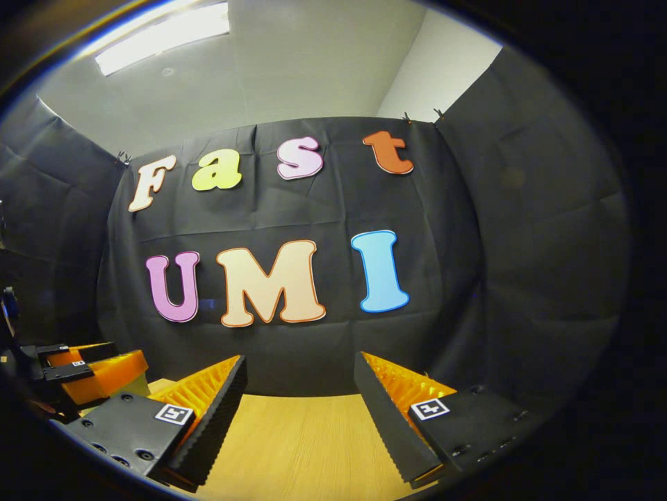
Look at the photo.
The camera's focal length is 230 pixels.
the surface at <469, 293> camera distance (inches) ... 26.9
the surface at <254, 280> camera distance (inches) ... 26.9
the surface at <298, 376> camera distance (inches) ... 24.4
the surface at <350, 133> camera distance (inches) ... 33.5
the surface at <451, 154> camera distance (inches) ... 32.2
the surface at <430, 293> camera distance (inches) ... 26.6
